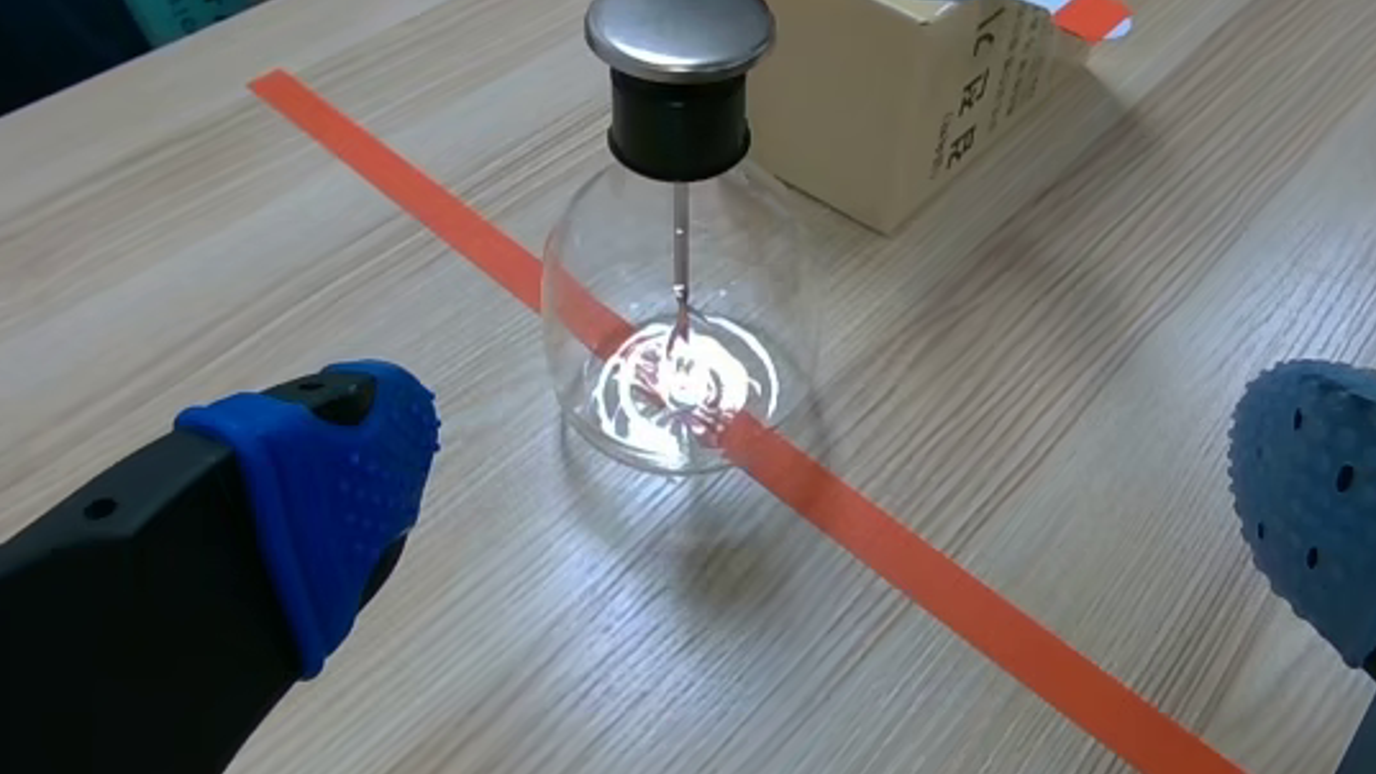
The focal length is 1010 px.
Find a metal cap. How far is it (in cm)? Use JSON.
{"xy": [682, 29], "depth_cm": 25.4}
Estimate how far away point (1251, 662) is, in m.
0.311
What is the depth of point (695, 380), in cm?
32.4
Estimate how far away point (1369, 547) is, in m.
0.088
